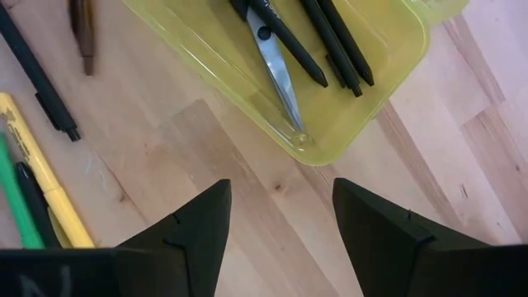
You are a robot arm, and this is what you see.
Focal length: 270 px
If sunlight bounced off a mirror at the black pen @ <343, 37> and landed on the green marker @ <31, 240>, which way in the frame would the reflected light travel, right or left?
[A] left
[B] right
A
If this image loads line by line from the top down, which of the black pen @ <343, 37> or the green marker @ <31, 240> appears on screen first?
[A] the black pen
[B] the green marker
A
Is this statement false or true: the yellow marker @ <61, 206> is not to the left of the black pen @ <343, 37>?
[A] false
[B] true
A
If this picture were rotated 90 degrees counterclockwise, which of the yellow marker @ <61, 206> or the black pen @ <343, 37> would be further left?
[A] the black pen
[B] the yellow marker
A
